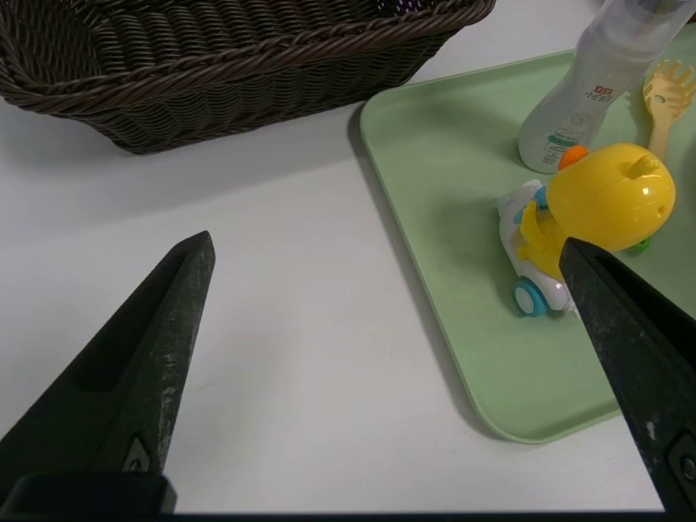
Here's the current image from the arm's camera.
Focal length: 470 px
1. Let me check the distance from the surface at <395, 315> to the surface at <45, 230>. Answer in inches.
9.6 in
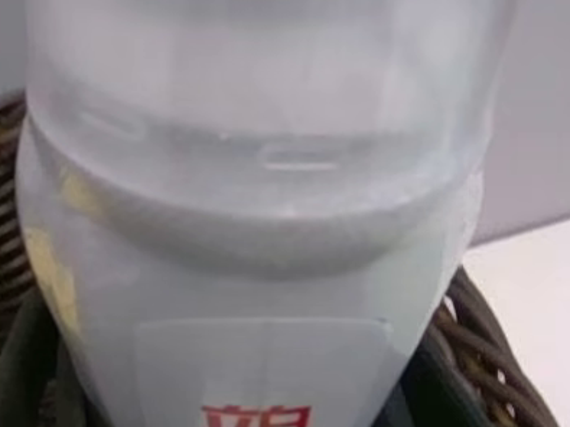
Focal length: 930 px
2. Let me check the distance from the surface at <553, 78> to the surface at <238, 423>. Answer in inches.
7.7 in
